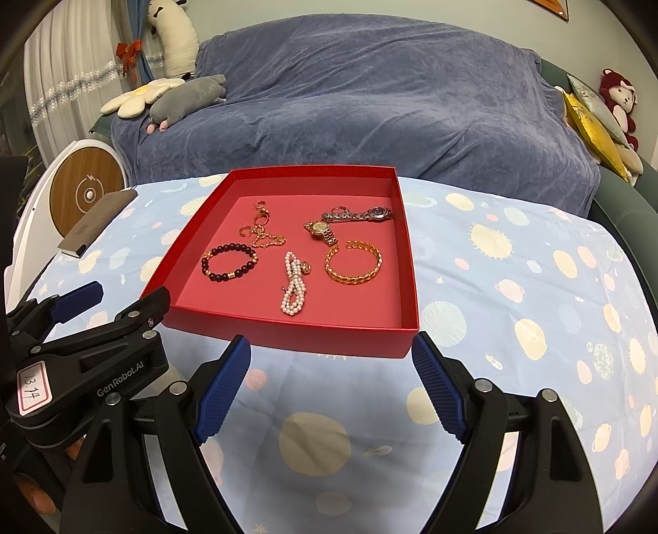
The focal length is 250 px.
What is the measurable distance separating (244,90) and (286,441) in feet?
4.759

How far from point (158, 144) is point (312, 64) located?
792mm

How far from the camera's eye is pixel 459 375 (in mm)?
76

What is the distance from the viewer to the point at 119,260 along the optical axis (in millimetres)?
296

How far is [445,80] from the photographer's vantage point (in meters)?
0.827

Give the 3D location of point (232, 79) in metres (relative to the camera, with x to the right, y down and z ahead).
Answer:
(-0.553, -1.070, 1.069)

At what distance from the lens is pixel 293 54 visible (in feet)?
2.999

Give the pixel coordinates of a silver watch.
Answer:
(358, 214)

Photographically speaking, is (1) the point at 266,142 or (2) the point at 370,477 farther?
(1) the point at 266,142

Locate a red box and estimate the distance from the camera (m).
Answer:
(288, 335), 0.182 m

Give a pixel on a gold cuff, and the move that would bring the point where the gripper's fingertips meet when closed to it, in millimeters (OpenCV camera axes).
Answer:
(354,263), offset (25, -40, 138)

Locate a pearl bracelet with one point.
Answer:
[293,284]

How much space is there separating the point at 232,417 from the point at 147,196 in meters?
0.488

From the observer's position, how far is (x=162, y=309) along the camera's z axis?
0.135 m

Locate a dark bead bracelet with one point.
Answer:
(228, 262)

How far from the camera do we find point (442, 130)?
671mm

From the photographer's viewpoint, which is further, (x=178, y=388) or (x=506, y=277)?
(x=506, y=277)

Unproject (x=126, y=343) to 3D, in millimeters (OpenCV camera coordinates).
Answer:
(-86, 33, 78)

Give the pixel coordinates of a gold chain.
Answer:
(267, 238)

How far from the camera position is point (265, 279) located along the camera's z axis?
10.21 inches

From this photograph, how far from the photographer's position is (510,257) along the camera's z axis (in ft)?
0.866

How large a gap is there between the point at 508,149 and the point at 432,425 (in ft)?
2.888

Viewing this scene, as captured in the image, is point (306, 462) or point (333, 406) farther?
point (333, 406)
